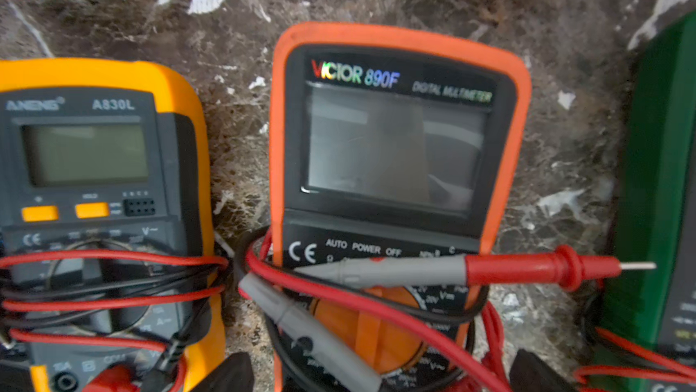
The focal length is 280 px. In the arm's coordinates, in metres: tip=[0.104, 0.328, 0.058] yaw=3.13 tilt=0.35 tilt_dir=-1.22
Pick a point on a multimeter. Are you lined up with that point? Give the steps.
Multimeter: pixel (101, 147)
Spot straight below the gripper: (381, 369)
Gap right in the image ≈ -0.110 m
Gap up in the image ≈ 0.071 m
Image right, in the arm's axes = (cos(yaw), sin(yaw)) = (cos(3.13), sin(3.13)) = (-1.000, 0.012)
Image up, in the arm's axes = (-sin(yaw), cos(yaw)) = (-0.012, -1.000)
Move = gap right × image right + gap up × image up = -0.110 × (-1.000, 0.012) + 0.071 × (-0.012, -1.000) = (0.109, -0.072) m
New position = tip + move = (0.104, 0.328) + (0.109, -0.072) = (0.213, 0.256) m
Length of the move = √(0.109² + (-0.072)²) = 0.131 m
Lined up (within 0.02 m)? 0.131 ≥ 0.02, so no
